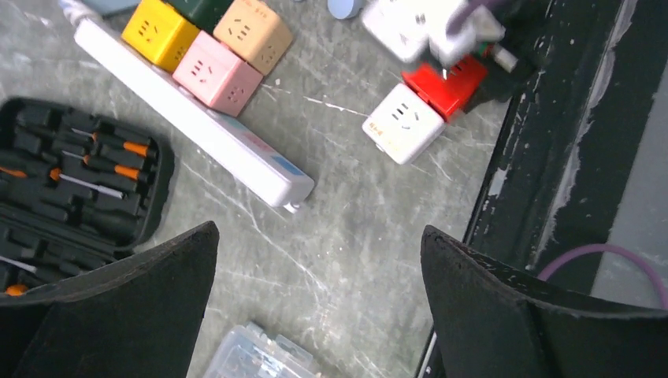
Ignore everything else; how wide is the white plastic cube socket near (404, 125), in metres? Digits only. 0.059
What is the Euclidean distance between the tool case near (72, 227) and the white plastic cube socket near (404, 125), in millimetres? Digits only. 405
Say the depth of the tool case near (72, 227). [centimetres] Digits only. 40.6
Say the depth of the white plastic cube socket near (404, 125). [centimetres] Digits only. 31.4
